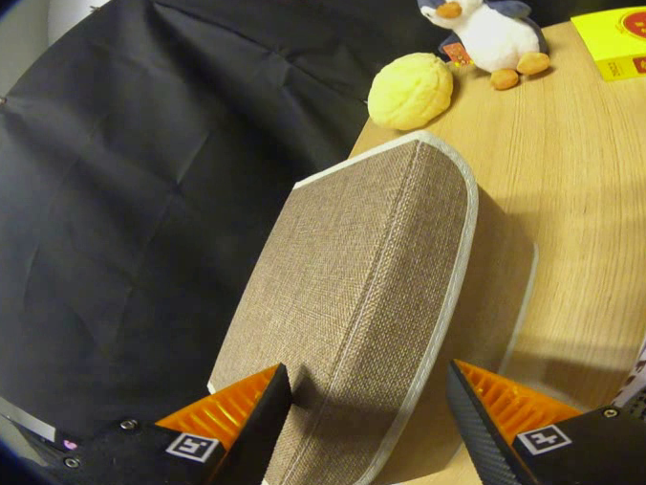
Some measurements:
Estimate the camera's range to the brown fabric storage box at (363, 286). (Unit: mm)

140 mm.

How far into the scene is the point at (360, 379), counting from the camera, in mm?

129 mm.

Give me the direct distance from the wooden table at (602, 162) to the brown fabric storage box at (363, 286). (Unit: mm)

278 mm.

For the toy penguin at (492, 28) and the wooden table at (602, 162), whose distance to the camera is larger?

The toy penguin.

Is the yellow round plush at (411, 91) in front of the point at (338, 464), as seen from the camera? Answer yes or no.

No.

